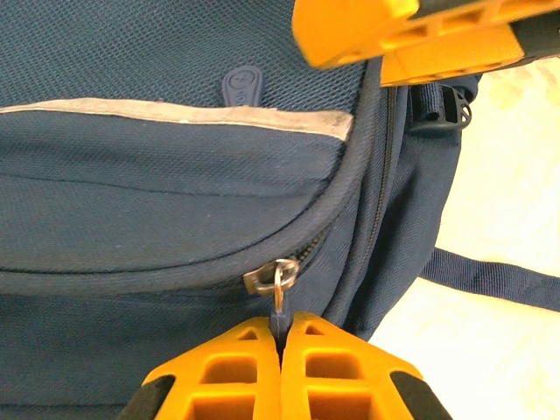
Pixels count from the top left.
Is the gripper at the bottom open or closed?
Closed on a zip pull
How far away does the zip slider at 267,280 sit from the point where this was shot? Tell me briefly.
I'd say 0.084 metres.
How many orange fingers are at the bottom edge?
There are two orange fingers at the bottom edge.
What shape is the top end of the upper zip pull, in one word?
Rounded
